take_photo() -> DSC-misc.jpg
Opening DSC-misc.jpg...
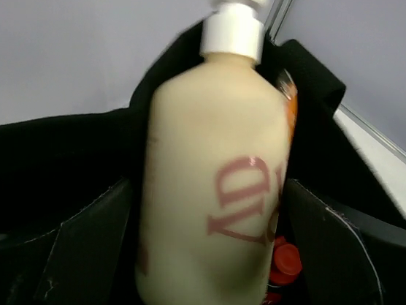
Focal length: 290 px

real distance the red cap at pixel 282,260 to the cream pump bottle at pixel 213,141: 109 millimeters
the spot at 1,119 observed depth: 330 millimeters
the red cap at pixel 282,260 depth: 181 millimeters
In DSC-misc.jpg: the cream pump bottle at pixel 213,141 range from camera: 117 millimeters
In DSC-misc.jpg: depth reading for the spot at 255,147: 120 millimeters
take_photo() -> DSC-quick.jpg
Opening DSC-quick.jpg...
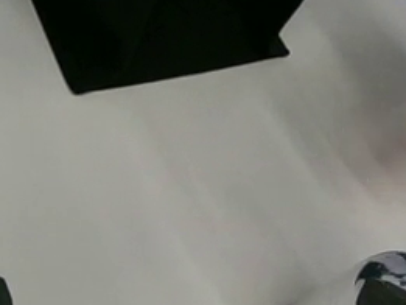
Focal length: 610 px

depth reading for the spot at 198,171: 482 millimeters
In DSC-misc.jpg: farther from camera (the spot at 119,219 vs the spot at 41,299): The spot at 119,219
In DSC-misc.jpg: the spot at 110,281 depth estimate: 122 millimeters
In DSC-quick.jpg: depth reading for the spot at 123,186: 454 millimeters
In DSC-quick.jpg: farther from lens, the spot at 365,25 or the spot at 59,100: The spot at 365,25
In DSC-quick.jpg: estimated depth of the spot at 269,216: 484 millimeters
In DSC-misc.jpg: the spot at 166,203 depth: 125 millimeters
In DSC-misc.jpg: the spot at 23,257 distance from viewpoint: 68 millimeters
